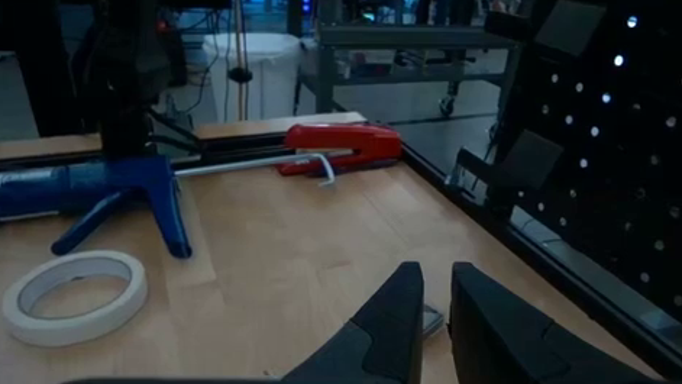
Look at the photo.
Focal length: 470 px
Seen from the camera, point [624, 28] lies at a depth of 37 cm.
The photo places point [54, 378] at a depth of 35 cm.
Looking through the camera, point [630, 281] is about 38 cm away.
As far as I can tell, point [465, 313] is 9 cm from the camera.
The camera is separated from point [493, 83] by 293 cm.
Compared with point [268, 232], point [359, 94] is farther from the lens by 232 cm.
